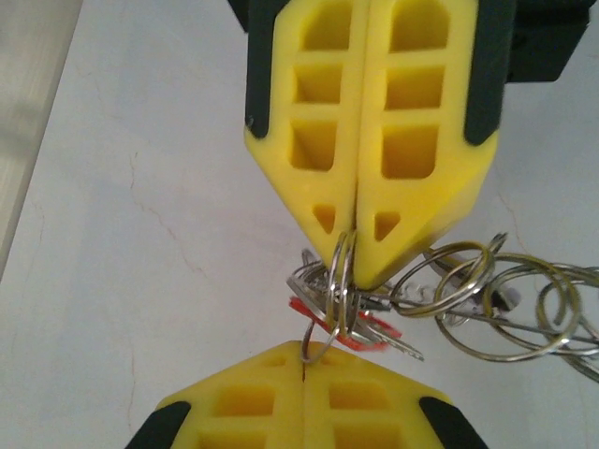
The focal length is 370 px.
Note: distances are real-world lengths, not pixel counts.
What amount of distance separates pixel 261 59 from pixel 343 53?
0.059ft

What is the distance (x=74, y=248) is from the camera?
45.4 cm

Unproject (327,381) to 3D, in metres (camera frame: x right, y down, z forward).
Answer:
(0.005, 0.030, 0.070)

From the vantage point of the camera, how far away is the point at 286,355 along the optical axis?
0.082 m

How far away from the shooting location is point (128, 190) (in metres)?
0.439

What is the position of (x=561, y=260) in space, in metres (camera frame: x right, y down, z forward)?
(0.166, 0.023, 0.231)

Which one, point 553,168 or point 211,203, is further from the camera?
point 211,203

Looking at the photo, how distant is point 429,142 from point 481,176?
0.46 inches

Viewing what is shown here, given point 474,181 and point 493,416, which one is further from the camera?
point 493,416

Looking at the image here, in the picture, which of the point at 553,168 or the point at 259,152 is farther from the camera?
the point at 553,168

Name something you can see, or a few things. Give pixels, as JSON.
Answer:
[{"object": "keys", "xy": [388, 340]}, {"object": "red tag", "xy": [357, 346]}, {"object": "keyring", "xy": [347, 271]}]

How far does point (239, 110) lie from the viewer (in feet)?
1.295

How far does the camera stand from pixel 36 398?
407 mm

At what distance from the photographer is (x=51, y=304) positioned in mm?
442

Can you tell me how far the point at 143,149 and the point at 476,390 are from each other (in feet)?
1.386

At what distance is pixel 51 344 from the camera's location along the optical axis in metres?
0.422

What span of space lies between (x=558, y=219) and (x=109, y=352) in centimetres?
41.4

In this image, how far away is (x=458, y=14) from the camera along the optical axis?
6.6 cm
